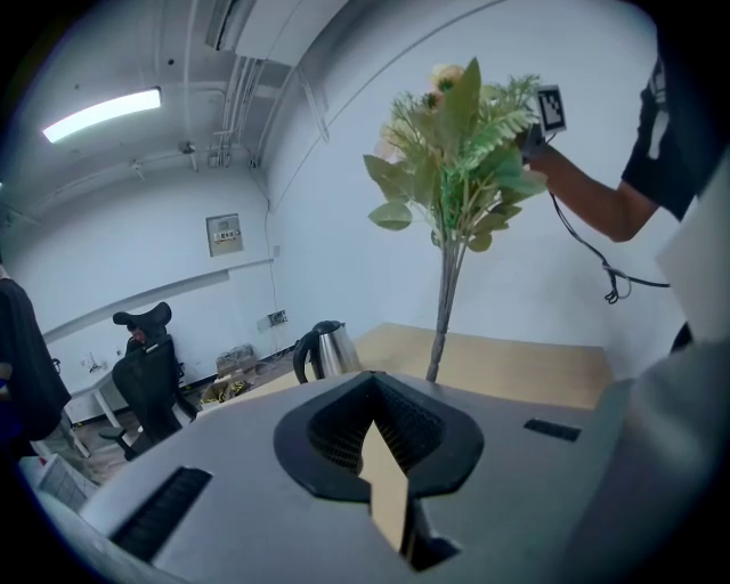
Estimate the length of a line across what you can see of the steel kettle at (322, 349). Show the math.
Physical size: about 16.9 cm
Opposite edges: (293, 356), (351, 343)
Size in the image = sqrt((351 - 293)^2 + (356 - 343)^2) = 59 px
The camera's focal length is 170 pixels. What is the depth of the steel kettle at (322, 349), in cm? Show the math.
Distance = focal length * physical size / size in the image = 170 * 16.9 / 59 = 48.7 cm
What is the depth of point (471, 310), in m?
0.612
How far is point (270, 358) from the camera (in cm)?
224.2
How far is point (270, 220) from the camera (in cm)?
217.7
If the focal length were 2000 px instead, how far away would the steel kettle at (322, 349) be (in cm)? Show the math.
Distance = focal length * physical size / size in the image = 2000 * 16.9 / 59 = 572.9 cm
